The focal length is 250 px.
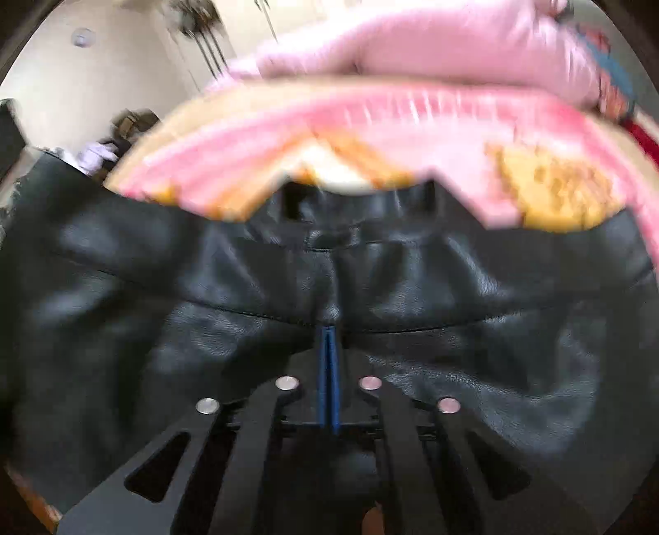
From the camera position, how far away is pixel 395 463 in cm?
4.3

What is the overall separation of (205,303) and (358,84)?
2.018 feet

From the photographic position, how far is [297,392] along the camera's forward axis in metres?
0.066

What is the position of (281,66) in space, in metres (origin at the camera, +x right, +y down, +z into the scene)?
(-0.158, -0.703, 0.649)

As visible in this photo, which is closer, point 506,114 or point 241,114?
point 506,114

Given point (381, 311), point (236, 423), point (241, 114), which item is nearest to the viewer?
point (236, 423)

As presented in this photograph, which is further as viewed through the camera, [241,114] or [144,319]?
[241,114]

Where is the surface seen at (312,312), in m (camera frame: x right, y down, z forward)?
(-0.008, 0.021, 0.124)

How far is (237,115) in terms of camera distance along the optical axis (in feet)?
1.801

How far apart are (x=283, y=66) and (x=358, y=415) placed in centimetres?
94.1

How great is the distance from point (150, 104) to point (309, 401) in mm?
2990

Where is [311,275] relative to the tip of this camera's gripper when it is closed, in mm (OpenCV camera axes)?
(-9, -34, 2)

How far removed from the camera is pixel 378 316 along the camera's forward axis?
0.368 feet

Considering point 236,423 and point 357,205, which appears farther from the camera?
point 357,205

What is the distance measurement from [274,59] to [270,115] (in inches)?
20.02

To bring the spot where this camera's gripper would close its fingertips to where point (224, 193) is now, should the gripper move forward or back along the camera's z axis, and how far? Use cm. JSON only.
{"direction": "forward", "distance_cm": 14.6}

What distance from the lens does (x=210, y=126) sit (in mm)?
558

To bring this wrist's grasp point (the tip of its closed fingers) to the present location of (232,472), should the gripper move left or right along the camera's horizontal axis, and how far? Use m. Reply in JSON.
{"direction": "left", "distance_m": 0.022}

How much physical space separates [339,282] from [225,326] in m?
0.066

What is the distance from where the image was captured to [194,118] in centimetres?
72.0

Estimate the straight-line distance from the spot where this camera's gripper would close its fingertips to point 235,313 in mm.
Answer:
53

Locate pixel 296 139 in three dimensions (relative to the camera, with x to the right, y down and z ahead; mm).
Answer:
(-41, -176, 303)

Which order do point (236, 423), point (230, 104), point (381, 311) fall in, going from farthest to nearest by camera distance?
point (230, 104) > point (381, 311) > point (236, 423)

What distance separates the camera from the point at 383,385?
2.68 inches

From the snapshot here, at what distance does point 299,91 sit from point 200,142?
30.8cm

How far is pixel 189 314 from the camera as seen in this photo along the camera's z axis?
0.437 ft

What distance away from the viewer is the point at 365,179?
0.769 ft
